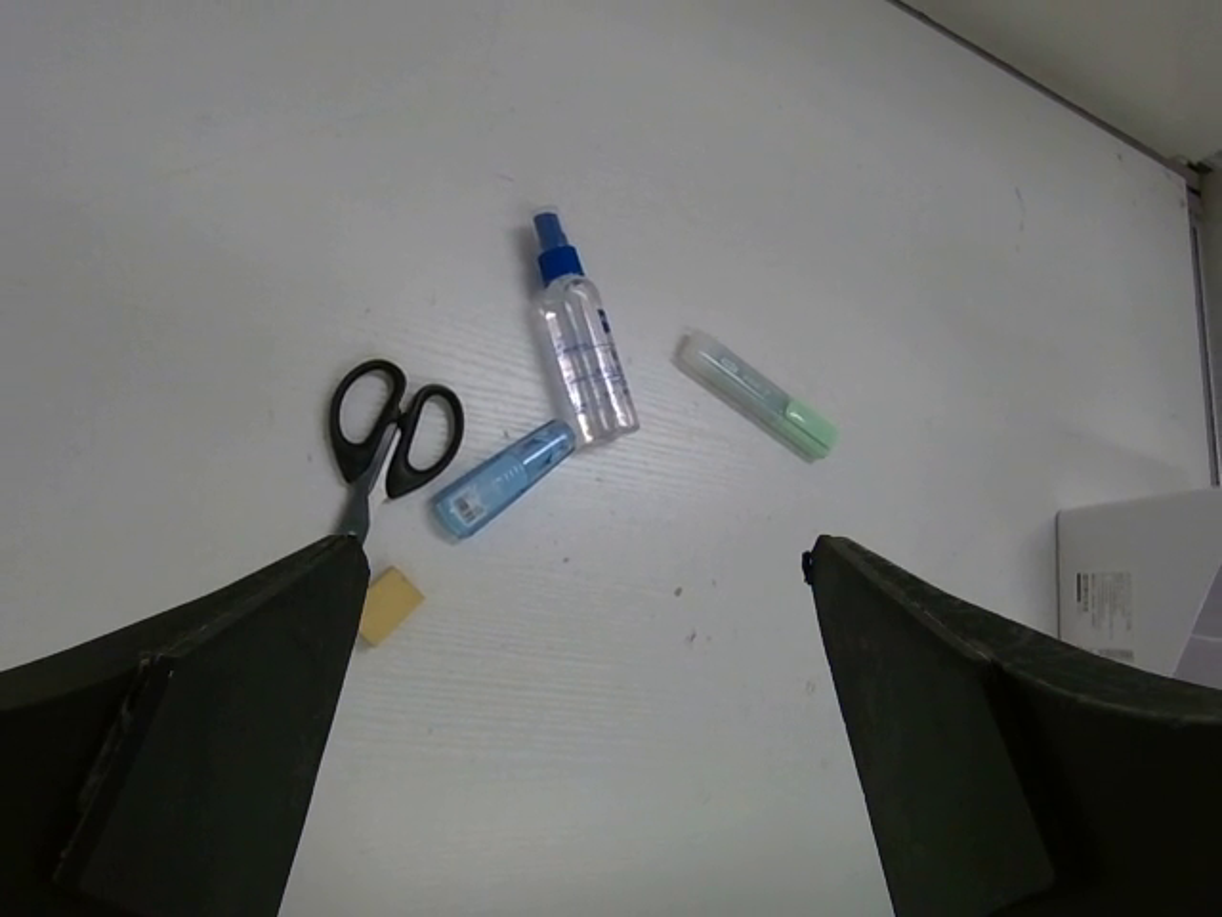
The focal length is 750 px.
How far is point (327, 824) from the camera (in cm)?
32.7
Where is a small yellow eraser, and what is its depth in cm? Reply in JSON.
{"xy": [392, 597], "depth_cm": 34.5}
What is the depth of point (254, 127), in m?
0.359
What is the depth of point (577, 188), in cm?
43.4
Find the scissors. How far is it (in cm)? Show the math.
Location: (363, 459)
Edges: (329, 431), (433, 478)
Span in pixels = √((433 − 329)² + (478 − 431)²) = 114 px
True span ≈ 5.3 cm
Distance = focal length × true span / span in pixels = 750 × 5.3 / 114 = 34.9 cm
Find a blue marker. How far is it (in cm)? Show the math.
Location: (482, 495)
Edges: (441, 524), (570, 428)
Span in pixels = √((570 − 441)² + (524 − 428)²) = 161 px
True span ≈ 8.5 cm
Distance = focal length × true span / span in pixels = 750 × 8.5 / 161 = 39.6 cm
